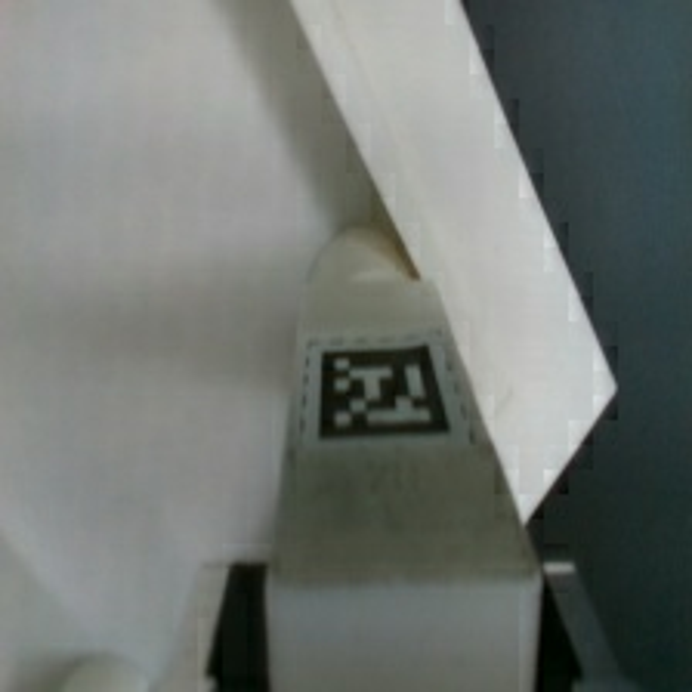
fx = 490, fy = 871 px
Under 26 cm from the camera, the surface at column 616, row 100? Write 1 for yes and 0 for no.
1
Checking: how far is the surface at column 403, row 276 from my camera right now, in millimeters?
Somewhere near 116 mm.
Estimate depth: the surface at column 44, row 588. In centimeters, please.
Depth: 15.4 cm.
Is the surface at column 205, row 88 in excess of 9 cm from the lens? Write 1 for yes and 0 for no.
1
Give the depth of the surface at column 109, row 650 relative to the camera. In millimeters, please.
Estimated at 162 mm.
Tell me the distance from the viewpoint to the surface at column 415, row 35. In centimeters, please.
Estimated at 10.4 cm.
